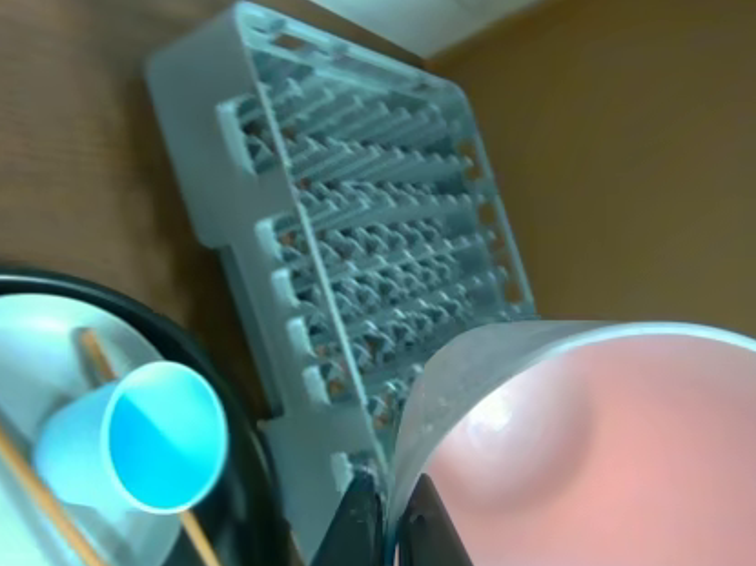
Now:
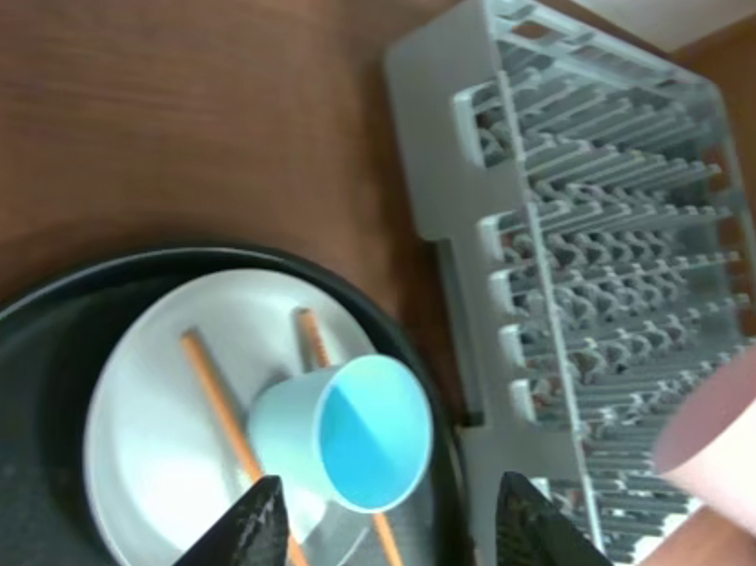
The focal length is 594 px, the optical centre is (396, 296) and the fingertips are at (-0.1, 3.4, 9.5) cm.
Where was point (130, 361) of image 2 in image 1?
out of view
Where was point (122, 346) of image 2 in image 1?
out of view
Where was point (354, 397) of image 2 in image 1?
[143, 405]
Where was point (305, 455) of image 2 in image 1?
[96, 470]
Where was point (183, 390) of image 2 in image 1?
out of view
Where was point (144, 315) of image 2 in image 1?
out of view
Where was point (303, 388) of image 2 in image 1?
[89, 406]
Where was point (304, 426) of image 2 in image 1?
[93, 442]
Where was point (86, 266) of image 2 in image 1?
out of view
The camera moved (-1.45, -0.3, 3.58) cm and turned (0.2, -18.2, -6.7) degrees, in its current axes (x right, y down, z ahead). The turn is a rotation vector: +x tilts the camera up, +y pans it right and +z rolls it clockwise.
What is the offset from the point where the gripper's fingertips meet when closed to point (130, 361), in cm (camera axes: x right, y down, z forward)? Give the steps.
Match in image 1: out of view, so can't triangulate
Estimated depth: about 30.3 cm
Right of the camera = (x - centre x) * depth / focal length = (130 - 396) * 30.3 / 594 = -13.6 cm
Down from the camera = (y - centre y) * depth / focal length = (361 - 296) * 30.3 / 594 = 3.3 cm
Offset = (right, down, depth) - fingertips = (-13.6, 3.3, 30.3) - (-0.1, 3.4, 9.5) = (-13.5, -0.1, 20.8) cm
Between the fingers? no
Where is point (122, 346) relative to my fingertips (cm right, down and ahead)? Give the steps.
Match in image 1: out of view, so can't triangulate
Estimated depth: about 29.2 cm
Right of the camera = (x - centre x) * depth / focal length = (122 - 396) * 29.2 / 594 = -13.5 cm
Down from the camera = (y - centre y) * depth / focal length = (346 - 296) * 29.2 / 594 = 2.5 cm
Offset = (right, down, depth) - fingertips = (-13.5, 2.5, 29.2) - (-0.1, 3.4, 9.5) = (-13.4, -0.9, 19.7) cm
Between the fingers? no
